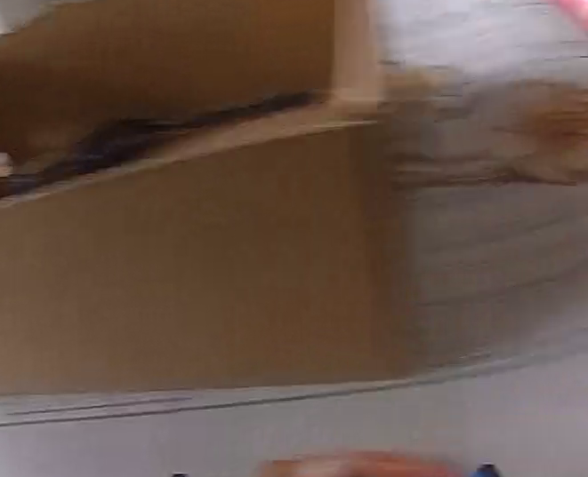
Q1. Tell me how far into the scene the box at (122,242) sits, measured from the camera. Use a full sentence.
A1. From the viewpoint of this photo, the box at (122,242) is 15.5 centimetres away.

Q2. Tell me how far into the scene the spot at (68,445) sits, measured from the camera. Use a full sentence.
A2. From the viewpoint of this photo, the spot at (68,445) is 21.5 centimetres away.

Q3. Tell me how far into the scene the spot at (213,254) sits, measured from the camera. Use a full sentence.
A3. From the viewpoint of this photo, the spot at (213,254) is 15.7 centimetres away.

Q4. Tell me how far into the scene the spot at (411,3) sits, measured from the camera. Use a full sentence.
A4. From the viewpoint of this photo, the spot at (411,3) is 44.0 centimetres away.

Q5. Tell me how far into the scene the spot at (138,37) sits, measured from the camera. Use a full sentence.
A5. From the viewpoint of this photo, the spot at (138,37) is 32.0 centimetres away.

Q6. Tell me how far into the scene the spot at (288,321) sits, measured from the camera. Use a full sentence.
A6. From the viewpoint of this photo, the spot at (288,321) is 17.8 centimetres away.

